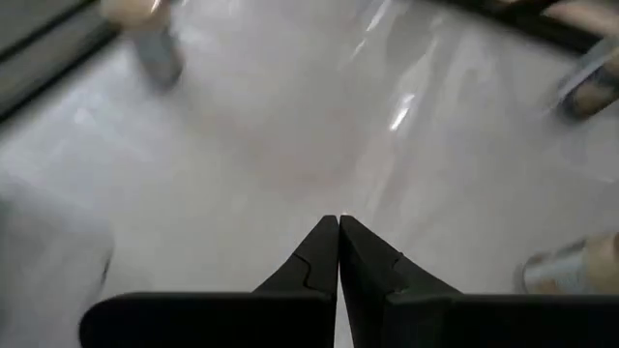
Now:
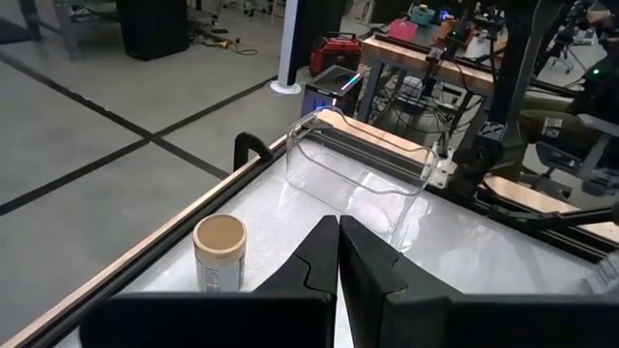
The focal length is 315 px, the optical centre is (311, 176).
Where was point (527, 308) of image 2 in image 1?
on the gripper
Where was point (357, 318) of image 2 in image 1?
on the gripper
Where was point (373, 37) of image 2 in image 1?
out of view
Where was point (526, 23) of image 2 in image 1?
moved
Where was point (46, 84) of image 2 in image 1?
out of view
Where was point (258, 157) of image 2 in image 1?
out of view
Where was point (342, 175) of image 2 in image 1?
out of view
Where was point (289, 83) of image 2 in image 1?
out of view
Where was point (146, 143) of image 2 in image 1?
out of view
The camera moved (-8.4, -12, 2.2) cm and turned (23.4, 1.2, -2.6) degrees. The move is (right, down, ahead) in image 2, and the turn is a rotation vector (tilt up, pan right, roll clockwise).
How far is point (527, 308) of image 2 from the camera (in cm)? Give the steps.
Same point in image 1: it moves with the camera, so can't triangulate
Depth ~ 3.5 cm
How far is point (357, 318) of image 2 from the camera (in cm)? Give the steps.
Same point in image 1: it moves with the camera, so can't triangulate
Depth ~ 7.9 cm
